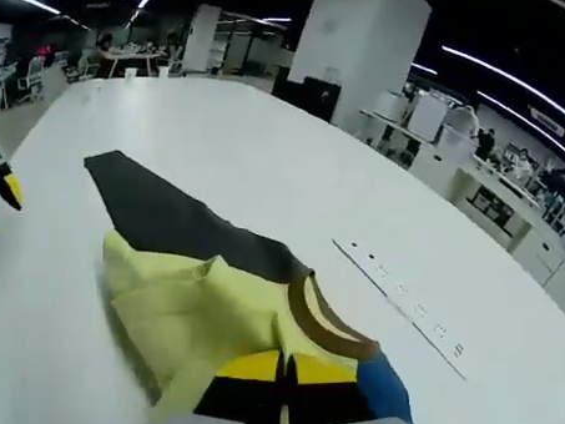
hey which is further back, the thin marked strip seen at (404, 298) or the brown collar seen at (331, 331)
(A) the thin marked strip (B) the brown collar
=> (A)
Where along the depth axis is point (286, 91), counting from the camera?
(A) 520.3 centimeters (B) 276.5 centimeters
=> (B)
Which is more close to camera, point (213, 70) or point (389, 106)?
(A) point (213, 70) (B) point (389, 106)
=> (B)
Point (423, 380) or point (333, 246), which one's closer?
(A) point (423, 380) (B) point (333, 246)
=> (A)
Estimate the camera's range to point (459, 198).
(A) 457.4 centimeters (B) 227.0 centimeters
=> (B)
Determine the distance from the brown collar seen at (331, 331) to the thin marked strip seen at (404, 298).
(A) 14.9 centimeters (B) 8.1 centimeters (C) 27.6 centimeters
=> (A)
What's the depth to point (91, 236)?
(A) 12.4 centimeters (B) 58.7 centimeters (C) 27.0 centimeters
=> (C)
